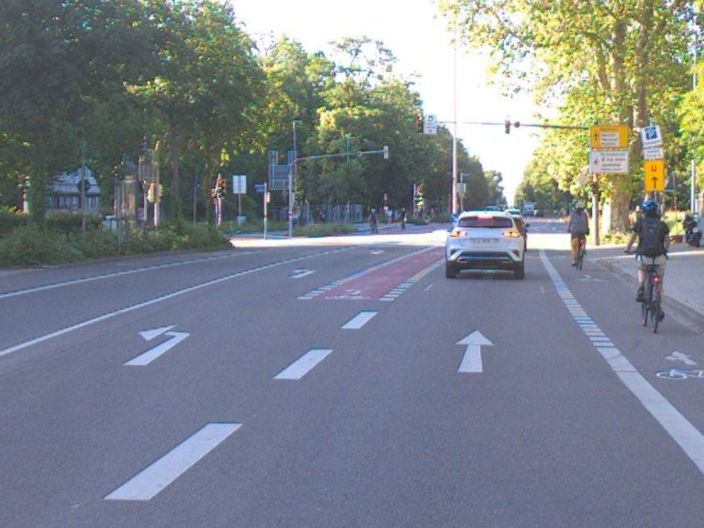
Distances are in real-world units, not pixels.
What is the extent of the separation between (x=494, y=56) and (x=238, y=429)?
6197 cm

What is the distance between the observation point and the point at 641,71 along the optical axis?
70236 millimetres

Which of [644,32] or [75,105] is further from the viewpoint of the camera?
[644,32]

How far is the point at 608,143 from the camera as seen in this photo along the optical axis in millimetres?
68571

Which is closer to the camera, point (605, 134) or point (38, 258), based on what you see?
point (38, 258)

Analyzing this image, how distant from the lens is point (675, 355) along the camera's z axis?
54.5ft

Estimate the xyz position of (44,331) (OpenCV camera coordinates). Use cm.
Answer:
(-391, 82, 1919)

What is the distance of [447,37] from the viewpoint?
70.1 m

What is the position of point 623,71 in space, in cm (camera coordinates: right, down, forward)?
(1255, -849, 6705)

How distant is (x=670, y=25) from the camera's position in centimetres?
6561

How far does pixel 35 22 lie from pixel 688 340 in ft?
95.0

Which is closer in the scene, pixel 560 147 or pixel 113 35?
pixel 113 35

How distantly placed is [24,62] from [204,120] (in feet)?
61.4

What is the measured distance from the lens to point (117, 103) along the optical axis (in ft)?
176

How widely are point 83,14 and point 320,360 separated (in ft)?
93.3

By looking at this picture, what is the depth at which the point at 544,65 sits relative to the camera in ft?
216

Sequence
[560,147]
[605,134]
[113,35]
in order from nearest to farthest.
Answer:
[113,35] → [605,134] → [560,147]

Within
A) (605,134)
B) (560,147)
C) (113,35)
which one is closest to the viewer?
(113,35)

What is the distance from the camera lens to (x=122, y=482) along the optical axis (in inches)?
340

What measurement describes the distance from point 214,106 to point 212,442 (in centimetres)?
5091

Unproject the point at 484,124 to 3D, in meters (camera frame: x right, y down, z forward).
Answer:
(6.30, -6.37, 69.78)

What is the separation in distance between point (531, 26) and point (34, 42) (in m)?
27.4

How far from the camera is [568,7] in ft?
205
